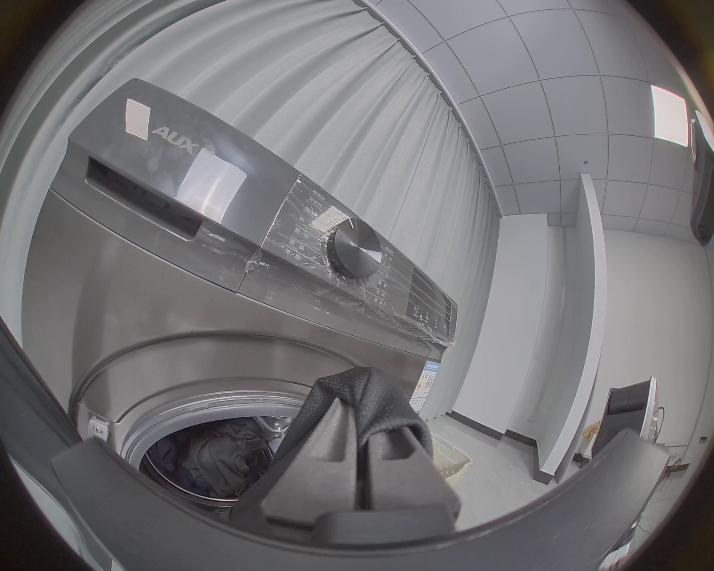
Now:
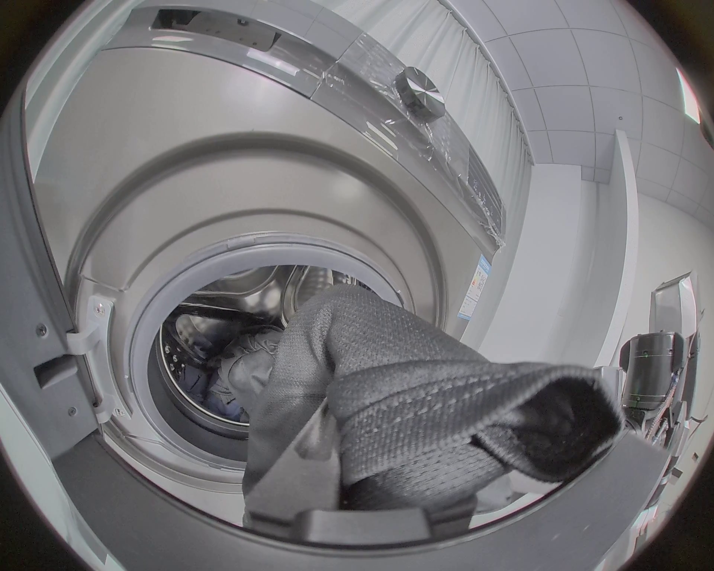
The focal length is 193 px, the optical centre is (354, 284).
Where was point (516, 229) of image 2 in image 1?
[486, 284]
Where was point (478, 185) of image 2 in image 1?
[419, 308]
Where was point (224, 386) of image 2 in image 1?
[194, 463]
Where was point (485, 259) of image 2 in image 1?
[432, 362]
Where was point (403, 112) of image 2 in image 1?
[331, 281]
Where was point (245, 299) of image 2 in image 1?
hidden
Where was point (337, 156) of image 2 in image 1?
[269, 335]
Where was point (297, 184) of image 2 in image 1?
[237, 361]
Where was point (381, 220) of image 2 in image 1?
[314, 371]
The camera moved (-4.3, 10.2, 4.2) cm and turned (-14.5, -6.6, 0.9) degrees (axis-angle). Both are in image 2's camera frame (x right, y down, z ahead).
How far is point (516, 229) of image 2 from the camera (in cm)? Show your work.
Same point in image 1: (486, 284)
Lens distortion: too large to triangulate
Depth ≈ 177.2 cm
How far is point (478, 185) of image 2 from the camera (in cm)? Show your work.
Same point in image 1: (419, 308)
Lens distortion: too large to triangulate
Depth ≈ 22.0 cm
